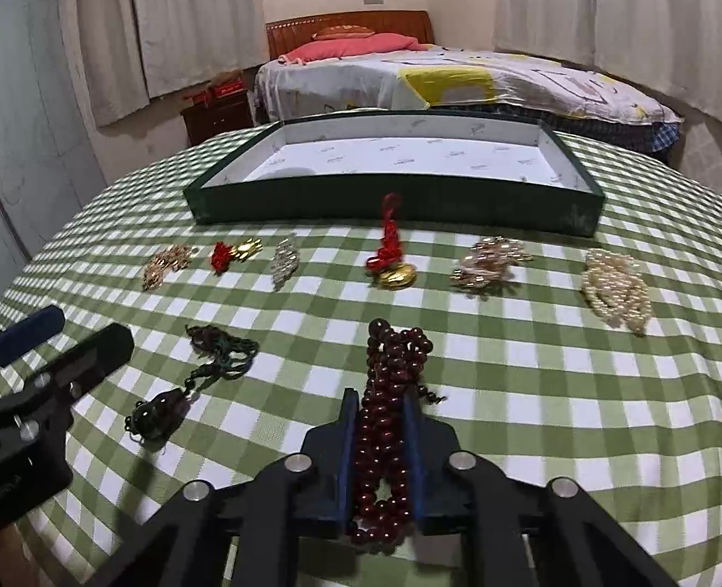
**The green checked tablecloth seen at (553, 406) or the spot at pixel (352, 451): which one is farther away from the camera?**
The green checked tablecloth seen at (553, 406).

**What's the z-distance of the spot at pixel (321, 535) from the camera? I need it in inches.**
Roughly 2.4 in.

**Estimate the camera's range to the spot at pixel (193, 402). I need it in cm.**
Roughly 13.9 cm.

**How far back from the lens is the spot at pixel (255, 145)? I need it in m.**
Roughly 0.352 m.

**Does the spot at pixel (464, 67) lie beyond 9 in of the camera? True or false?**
True.

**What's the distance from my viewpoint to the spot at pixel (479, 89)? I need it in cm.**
Roughly 57.7 cm.

